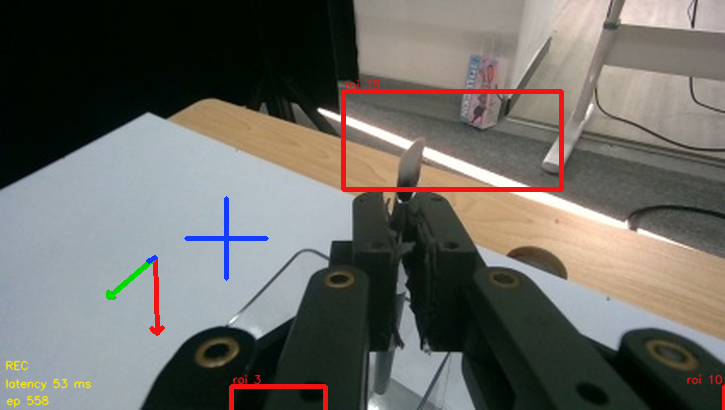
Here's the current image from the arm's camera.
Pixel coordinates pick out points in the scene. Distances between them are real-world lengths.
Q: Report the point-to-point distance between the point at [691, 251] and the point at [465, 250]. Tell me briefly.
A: approx 13.7 inches
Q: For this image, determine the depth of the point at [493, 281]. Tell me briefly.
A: Somewhere near 2.8 inches.
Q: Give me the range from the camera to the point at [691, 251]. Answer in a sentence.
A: It's about 12.2 inches away.
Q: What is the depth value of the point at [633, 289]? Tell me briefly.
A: 11.4 inches, roughly.
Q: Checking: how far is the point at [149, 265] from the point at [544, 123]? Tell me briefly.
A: Around 61.5 inches.
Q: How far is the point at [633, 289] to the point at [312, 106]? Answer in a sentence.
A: I get 53.6 inches.
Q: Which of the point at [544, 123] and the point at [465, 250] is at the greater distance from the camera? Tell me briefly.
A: The point at [544, 123], I'd say.
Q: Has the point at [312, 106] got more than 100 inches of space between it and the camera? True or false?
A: false
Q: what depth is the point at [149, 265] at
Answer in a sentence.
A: I'd say 12.9 inches.
